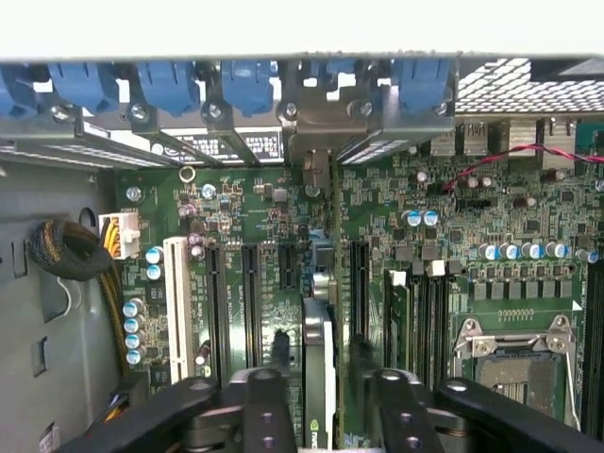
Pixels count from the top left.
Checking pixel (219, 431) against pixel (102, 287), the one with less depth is pixel (219, 431).
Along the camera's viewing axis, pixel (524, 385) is 22.4 cm out.
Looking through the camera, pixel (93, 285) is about 19.6 cm away.
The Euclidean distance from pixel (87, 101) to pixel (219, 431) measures 8.6 cm.
